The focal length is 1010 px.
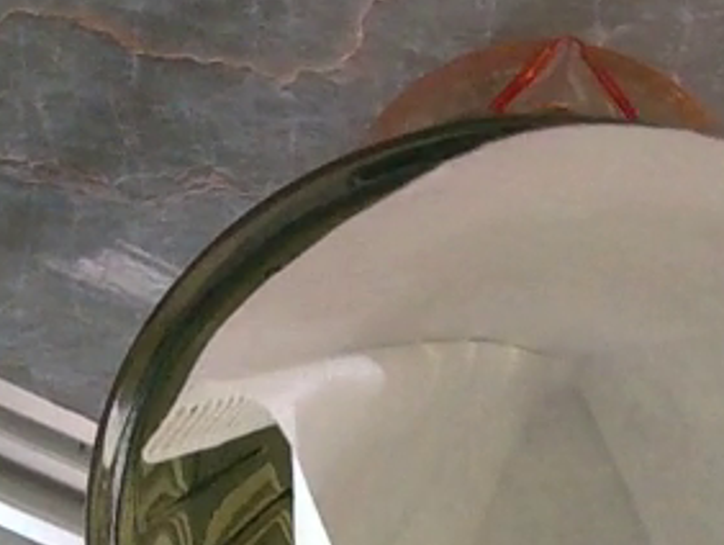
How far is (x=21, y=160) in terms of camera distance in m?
0.29

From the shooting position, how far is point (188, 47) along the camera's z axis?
0.886 ft

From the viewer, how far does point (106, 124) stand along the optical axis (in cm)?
27.9

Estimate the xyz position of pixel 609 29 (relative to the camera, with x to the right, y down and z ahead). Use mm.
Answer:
(62, -60, 250)

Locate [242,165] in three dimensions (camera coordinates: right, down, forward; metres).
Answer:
(-0.032, -0.029, 0.275)

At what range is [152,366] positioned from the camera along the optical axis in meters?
0.12

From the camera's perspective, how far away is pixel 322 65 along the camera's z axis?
0.27 meters

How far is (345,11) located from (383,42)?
1.3cm

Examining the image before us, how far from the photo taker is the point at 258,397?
0.12m

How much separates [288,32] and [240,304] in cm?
16.2

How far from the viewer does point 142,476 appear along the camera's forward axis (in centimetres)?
11.8

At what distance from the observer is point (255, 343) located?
4.56 inches

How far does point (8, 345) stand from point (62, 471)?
0.140 feet

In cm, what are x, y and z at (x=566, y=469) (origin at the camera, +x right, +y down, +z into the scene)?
(3.2, 3.1, 15.8)

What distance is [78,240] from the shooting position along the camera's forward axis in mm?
290

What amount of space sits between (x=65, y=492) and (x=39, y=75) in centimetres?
12.7

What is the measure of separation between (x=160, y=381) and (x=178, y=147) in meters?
0.17
